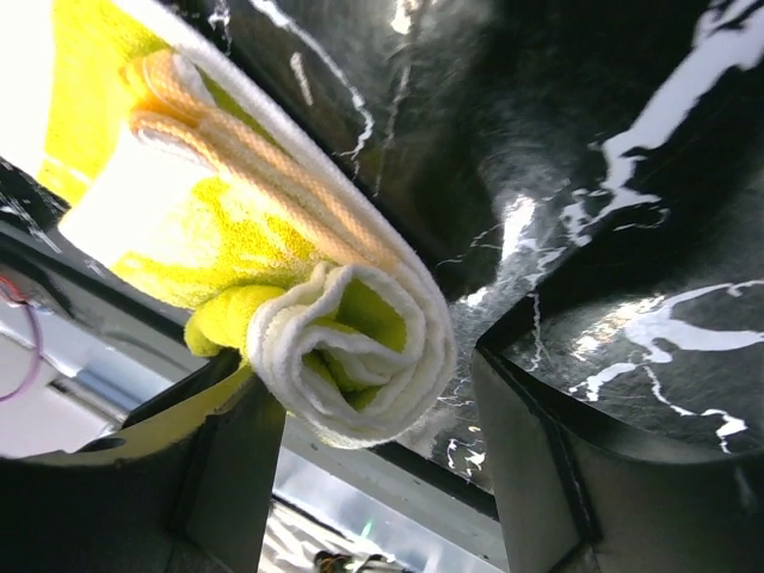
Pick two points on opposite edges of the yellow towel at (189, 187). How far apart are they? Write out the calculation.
Physical size ≈ 13.5 cm
Edge pixels: (51, 63), (430, 404)
Apparent size = √((430 − 51)² + (404 − 63)²) = 510 px
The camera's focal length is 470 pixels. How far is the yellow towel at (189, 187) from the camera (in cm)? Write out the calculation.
Distance from the camera = focal length × physical size ÷ apparent size = 470 × 13.5 ÷ 510 = 12.4 cm
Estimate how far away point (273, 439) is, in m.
0.123
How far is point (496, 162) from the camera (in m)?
0.093
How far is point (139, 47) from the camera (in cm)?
10.5
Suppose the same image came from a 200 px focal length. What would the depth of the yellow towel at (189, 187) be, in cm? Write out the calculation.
Distance from the camera = focal length × physical size ÷ apparent size = 200 × 13.5 ÷ 510 = 5.3 cm
